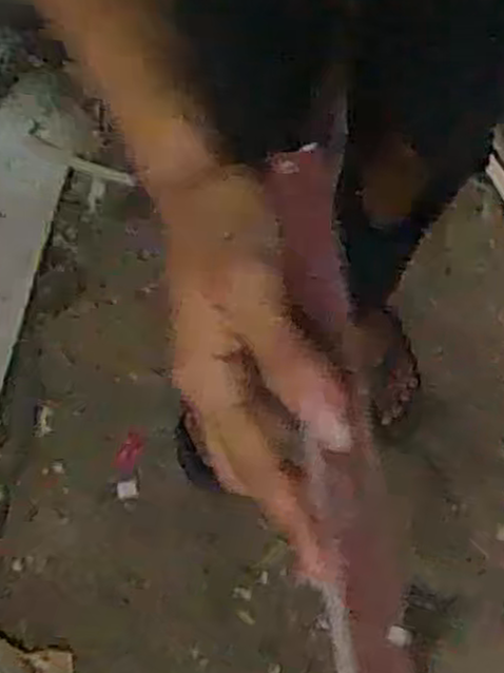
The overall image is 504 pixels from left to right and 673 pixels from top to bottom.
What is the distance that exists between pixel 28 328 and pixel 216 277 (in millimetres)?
891

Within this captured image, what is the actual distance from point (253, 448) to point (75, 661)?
765 mm

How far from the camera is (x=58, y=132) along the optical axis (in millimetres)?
1367

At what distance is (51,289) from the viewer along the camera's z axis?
1148 millimetres

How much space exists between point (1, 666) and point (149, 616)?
6.84 inches

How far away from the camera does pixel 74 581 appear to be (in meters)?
1.004

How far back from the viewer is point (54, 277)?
3.800ft

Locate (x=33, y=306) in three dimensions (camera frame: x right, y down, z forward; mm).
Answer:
(-296, -39, 1140)

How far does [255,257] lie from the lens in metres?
0.276

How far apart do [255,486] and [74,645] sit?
0.769 metres

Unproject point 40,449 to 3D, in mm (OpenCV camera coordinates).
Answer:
(-269, 146, 1062)

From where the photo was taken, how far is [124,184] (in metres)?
1.279

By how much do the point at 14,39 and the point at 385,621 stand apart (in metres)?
1.070

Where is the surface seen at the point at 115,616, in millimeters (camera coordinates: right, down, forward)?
(-162, 335, 976)

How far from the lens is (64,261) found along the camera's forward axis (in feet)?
3.847

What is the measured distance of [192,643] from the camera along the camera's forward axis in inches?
38.44

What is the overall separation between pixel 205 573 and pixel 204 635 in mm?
74

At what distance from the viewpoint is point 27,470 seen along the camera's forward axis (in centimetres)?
104.9
